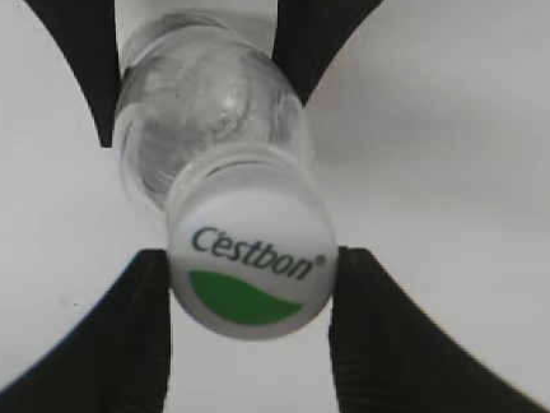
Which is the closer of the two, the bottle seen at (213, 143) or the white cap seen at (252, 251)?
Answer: The white cap.
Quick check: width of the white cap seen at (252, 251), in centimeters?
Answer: 3.1 centimeters.
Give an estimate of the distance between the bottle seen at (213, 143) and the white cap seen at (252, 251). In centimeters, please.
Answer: 3.1 centimeters.
